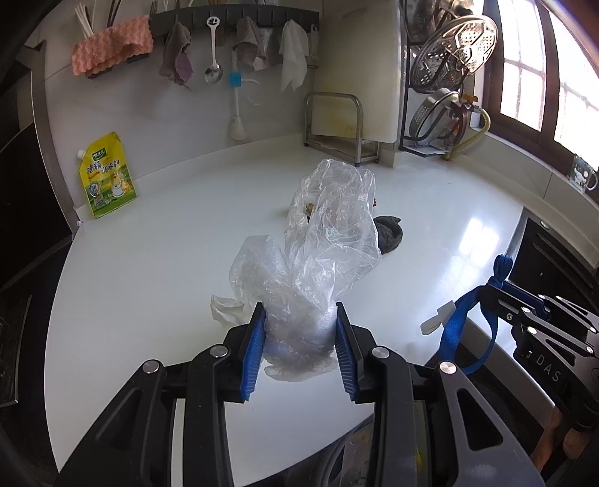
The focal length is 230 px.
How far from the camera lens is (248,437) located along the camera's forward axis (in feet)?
0.403

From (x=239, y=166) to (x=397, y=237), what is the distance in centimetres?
41.4

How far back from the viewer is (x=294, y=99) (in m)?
0.535

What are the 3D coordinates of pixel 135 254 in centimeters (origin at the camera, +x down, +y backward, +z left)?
(0.5, -28.0, 24.6)

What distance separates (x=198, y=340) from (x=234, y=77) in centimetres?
54.5

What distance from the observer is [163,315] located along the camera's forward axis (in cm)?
20.4

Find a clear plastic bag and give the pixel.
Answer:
(322, 240)

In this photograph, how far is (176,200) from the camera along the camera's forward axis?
40.3 cm

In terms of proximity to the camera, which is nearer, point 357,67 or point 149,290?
point 149,290

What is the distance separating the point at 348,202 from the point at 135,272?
283mm

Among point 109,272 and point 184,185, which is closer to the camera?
point 109,272

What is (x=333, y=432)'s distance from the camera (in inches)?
4.99

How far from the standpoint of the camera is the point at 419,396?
0.060 m

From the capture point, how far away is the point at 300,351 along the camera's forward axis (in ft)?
0.336

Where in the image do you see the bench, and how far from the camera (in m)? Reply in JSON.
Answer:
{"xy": [150, 244], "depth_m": 0.298}

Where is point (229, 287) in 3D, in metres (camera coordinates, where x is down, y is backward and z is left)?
(0.039, -0.236, 0.076)

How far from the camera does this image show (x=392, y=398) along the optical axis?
2.04 inches

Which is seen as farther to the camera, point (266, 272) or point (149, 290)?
point (149, 290)

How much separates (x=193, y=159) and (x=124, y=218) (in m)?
0.222
